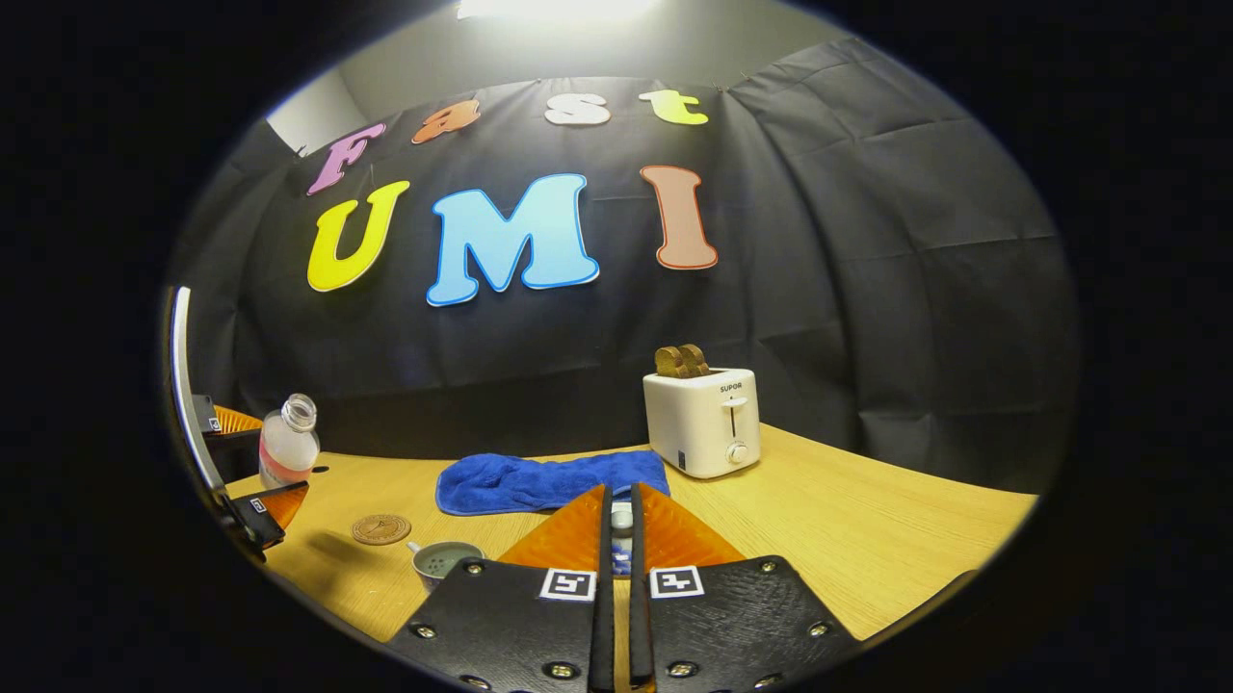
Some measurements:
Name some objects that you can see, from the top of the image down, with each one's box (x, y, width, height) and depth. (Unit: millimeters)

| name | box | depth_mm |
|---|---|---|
| colorful letter cutout | [640, 166, 78, 104] | 699 |
| colorful letter cutout | [427, 173, 172, 134] | 642 |
| white toaster | [643, 368, 118, 110] | 409 |
| blue towel | [435, 450, 234, 66] | 415 |

